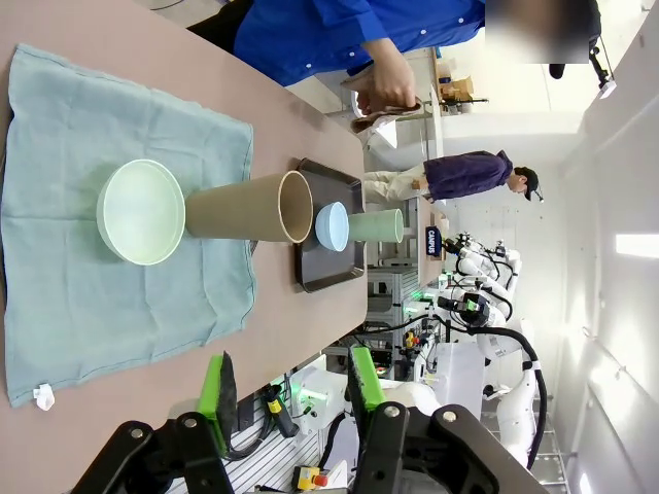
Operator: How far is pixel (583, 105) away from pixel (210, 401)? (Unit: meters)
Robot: 4.98 m
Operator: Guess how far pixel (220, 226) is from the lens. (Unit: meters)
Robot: 0.46 m
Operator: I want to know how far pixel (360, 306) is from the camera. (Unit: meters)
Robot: 1.16 m
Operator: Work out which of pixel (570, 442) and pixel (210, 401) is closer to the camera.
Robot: pixel (210, 401)
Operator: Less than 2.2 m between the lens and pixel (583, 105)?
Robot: nope
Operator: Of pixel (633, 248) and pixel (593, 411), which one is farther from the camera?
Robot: pixel (593, 411)
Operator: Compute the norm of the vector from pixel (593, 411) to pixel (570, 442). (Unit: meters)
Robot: 0.69 m
